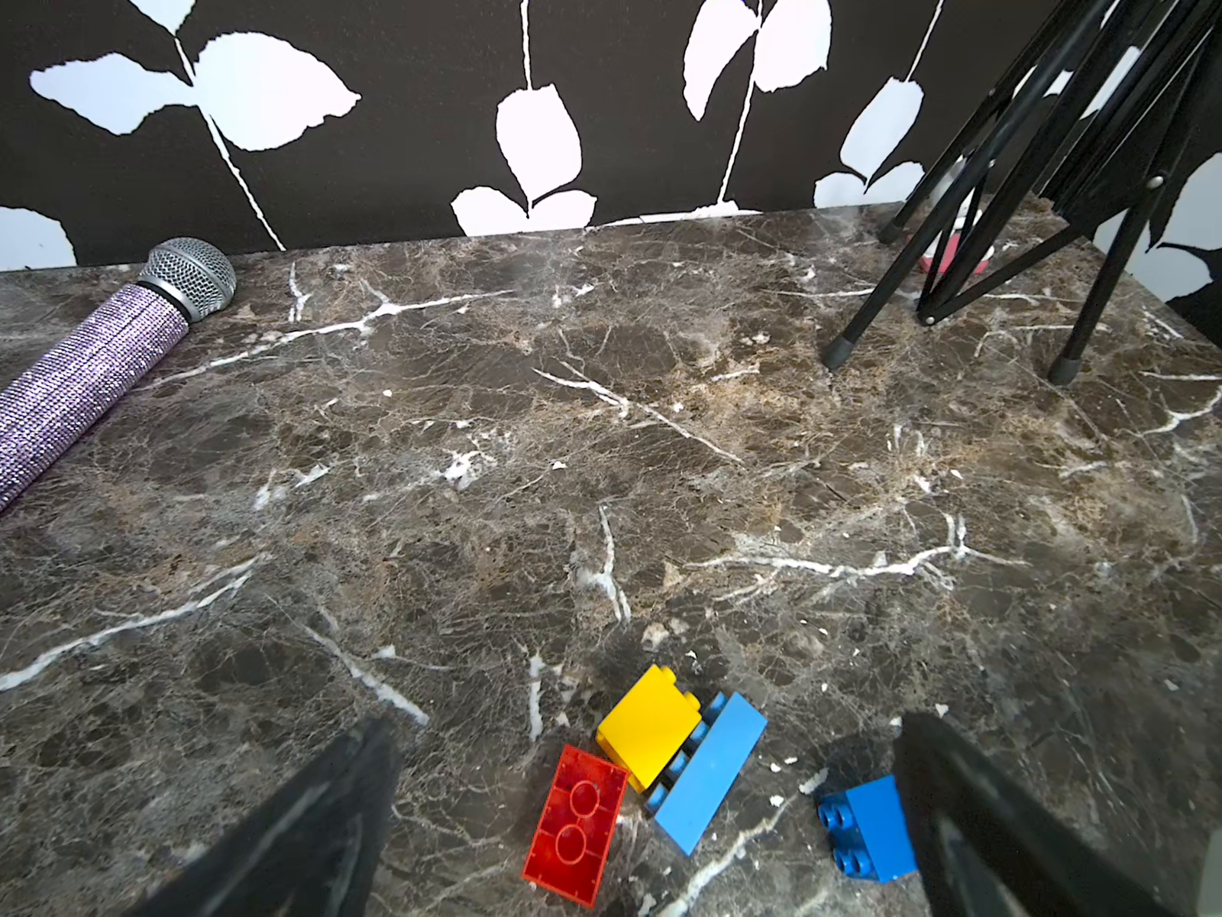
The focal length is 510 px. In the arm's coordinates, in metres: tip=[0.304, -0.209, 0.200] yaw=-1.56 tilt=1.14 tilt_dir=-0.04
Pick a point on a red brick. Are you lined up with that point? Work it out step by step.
Red brick: at (577, 825)
Going straight down, the gripper lands at: (597, 819)
Error right in the picture: about -0.009 m
Error up in the picture: about -0.002 m
Picture right, in the arm's axes = (cos(yaw), sin(yaw)) = (cos(-1.56), sin(-1.56)) = (0.011, -1.000)
Picture up, in the arm's axes = (-sin(yaw), cos(yaw)) = (1.000, 0.011)
Move = error right * picture right + error up * picture up = -0.009 * (0.011, -1.000) + (-0.002) * (1.000, 0.011) = (-0.002, 0.009) m
Target = tip + move = (0.304, -0.209) + (-0.002, 0.009) = (0.302, -0.200) m
Distance to move = sqrt((-0.002)^2 + 0.009^2) = 0.009 m
Lined up (within 0.02 m)? 0.009 < 0.02, so yes
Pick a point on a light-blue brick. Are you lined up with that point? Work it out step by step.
Light-blue brick: at (709, 772)
Going straight down, the gripper lands at: (597, 819)
Error right in the picture: about 0.048 m
Error up in the picture: about 0.015 m
Picture right, in the arm's axes = (cos(yaw), sin(yaw)) = (cos(-1.56), sin(-1.56)) = (0.011, -1.000)
Picture up, in the arm's axes = (-sin(yaw), cos(yaw)) = (1.000, 0.011)
Move = error right * picture right + error up * picture up = 0.048 * (0.011, -1.000) + 0.015 * (1.000, 0.011) = (0.016, -0.048) m
Target = tip + move = (0.304, -0.209) + (0.016, -0.048) = (0.320, -0.257) m
Distance to move = sqrt(0.016^2 + (-0.048)^2) = 0.051 m
Lined up (within 0.02 m)? 0.051 >= 0.02, so no
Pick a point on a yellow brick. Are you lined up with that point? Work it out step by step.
Yellow brick: at (648, 723)
Going straight down, the gripper lands at: (597, 819)
Error right in the picture: about 0.021 m
Error up in the picture: about 0.034 m
Picture right, in the arm's axes = (cos(yaw), sin(yaw)) = (cos(-1.56), sin(-1.56)) = (0.011, -1.000)
Picture up, in the arm's axes = (-sin(yaw), cos(yaw)) = (1.000, 0.011)
Move = error right * picture right + error up * picture up = 0.021 * (0.011, -1.000) + 0.034 * (1.000, 0.011) = (0.034, -0.021) m
Target = tip + move = (0.304, -0.209) + (0.034, -0.021) = (0.338, -0.230) m
Distance to move = sqrt(0.034^2 + (-0.021)^2) = 0.040 m
Lined up (within 0.02 m)? 0.040 >= 0.02, so no
